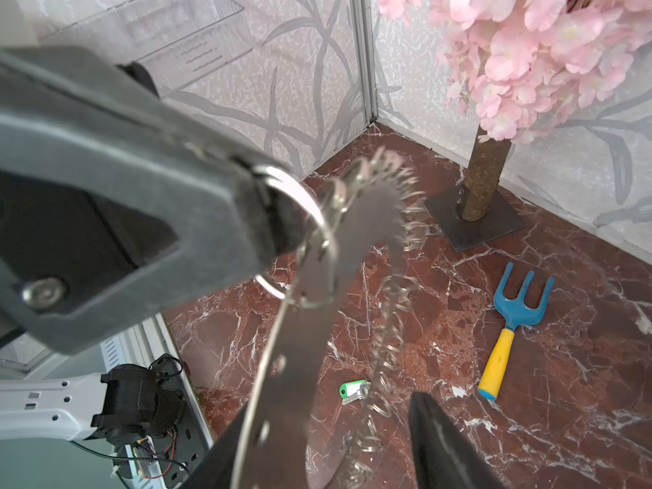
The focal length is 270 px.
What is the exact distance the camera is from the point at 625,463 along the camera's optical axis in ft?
1.061

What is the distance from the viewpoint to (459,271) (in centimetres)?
49.8

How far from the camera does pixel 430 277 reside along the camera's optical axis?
1.664 feet

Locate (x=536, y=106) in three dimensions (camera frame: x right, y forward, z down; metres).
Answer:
(0.225, 0.282, -0.136)

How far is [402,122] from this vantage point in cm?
74.6

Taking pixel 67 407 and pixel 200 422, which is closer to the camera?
pixel 67 407

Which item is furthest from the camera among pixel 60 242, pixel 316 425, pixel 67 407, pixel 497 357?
pixel 316 425

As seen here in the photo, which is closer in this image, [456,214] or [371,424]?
[371,424]

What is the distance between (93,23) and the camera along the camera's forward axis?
41.2cm

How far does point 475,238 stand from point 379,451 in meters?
0.382

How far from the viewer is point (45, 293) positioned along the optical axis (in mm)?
69

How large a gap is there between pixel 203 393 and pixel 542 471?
0.524 metres

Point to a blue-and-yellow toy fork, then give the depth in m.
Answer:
[511, 324], 0.423 m

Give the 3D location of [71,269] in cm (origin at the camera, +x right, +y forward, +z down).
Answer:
(-6.4, 7.3, 0.6)

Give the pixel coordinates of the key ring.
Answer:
(353, 389)

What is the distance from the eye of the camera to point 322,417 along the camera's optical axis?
0.433 meters

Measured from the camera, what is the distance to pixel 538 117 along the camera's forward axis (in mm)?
304

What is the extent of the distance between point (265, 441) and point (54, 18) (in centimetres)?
58.3

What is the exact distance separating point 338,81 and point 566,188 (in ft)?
1.820
